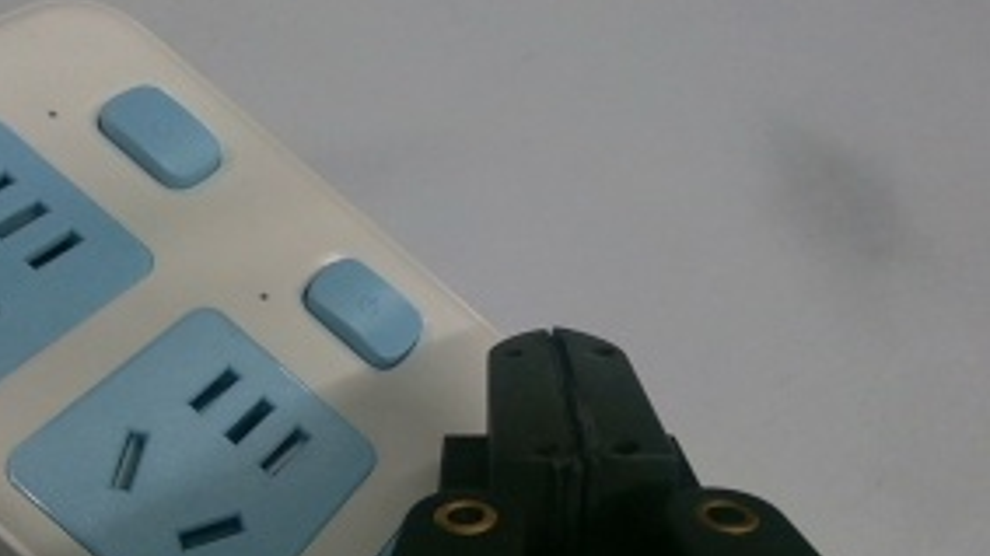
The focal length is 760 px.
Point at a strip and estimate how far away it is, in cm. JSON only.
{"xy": [89, 330], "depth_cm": 10.0}
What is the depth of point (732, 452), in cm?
17.5
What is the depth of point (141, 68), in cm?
12.2
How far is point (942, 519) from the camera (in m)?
0.192
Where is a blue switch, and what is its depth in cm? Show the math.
Pixel: (362, 309)
Edge pixels: (322, 268), (409, 354)
Apparent size = sqrt((409 - 322)**2 + (354 - 268)**2) = 122 px
True size ~ 1.9 cm
Distance from the camera = focal length * true size / apparent size = 760 * 1.9 / 122 = 11.8 cm
